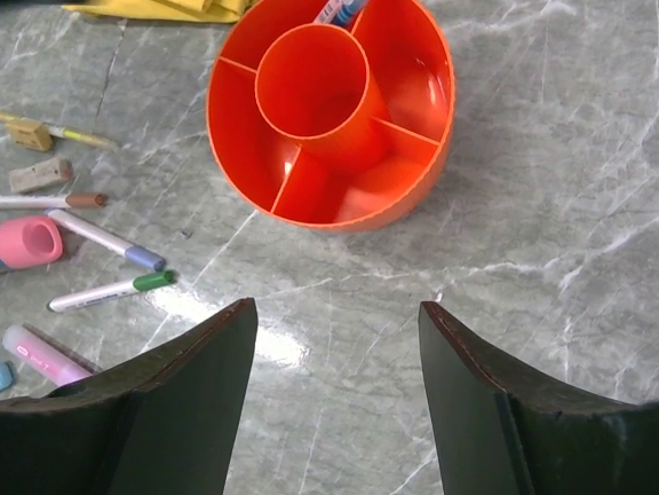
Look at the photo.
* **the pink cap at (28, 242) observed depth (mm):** 382
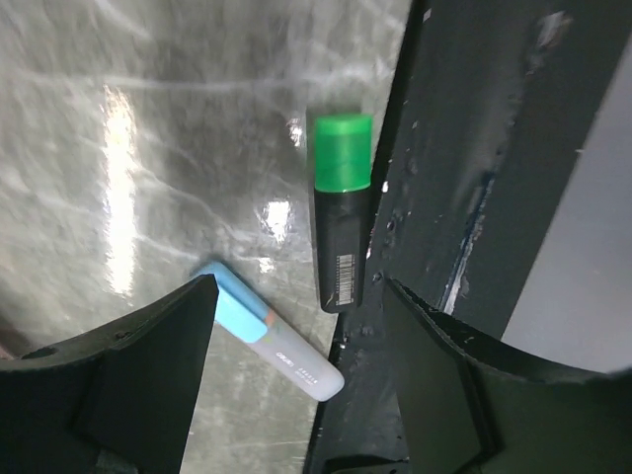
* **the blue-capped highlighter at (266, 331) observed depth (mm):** 201
